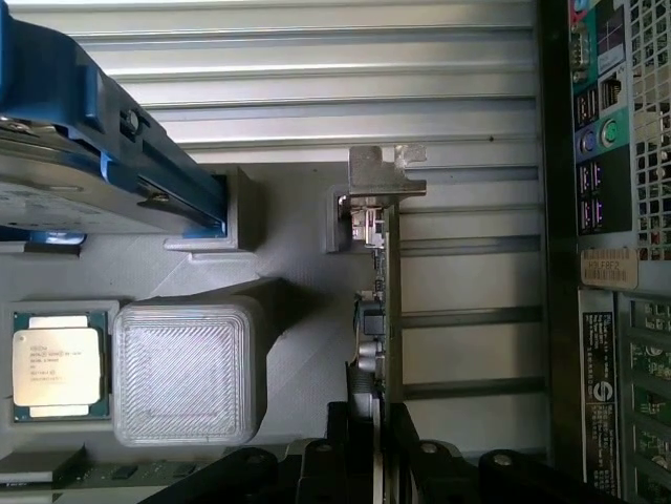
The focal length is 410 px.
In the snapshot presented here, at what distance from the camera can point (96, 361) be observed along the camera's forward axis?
20.1 centimetres

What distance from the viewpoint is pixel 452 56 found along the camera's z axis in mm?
232

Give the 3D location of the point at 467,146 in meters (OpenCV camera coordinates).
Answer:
(0.075, -0.062, 0.232)

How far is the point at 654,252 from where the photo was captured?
163 mm

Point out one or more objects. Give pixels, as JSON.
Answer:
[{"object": "silver metal bracket", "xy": [377, 184]}]

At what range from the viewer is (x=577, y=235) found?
21.1 cm

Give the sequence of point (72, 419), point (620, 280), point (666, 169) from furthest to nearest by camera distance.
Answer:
point (72, 419), point (620, 280), point (666, 169)

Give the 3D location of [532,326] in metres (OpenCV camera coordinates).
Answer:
(0.111, 0.039, 0.230)

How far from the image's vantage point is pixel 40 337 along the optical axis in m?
0.201

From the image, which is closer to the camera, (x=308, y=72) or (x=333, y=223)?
(x=333, y=223)

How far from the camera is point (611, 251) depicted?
0.186 metres

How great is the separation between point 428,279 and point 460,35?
0.140 m

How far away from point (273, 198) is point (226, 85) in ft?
0.229

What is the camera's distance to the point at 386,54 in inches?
9.10

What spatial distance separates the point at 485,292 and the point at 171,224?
167 mm

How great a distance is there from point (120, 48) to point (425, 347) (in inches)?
9.34

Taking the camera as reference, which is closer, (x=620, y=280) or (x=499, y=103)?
(x=620, y=280)

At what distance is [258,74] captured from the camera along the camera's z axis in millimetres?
229
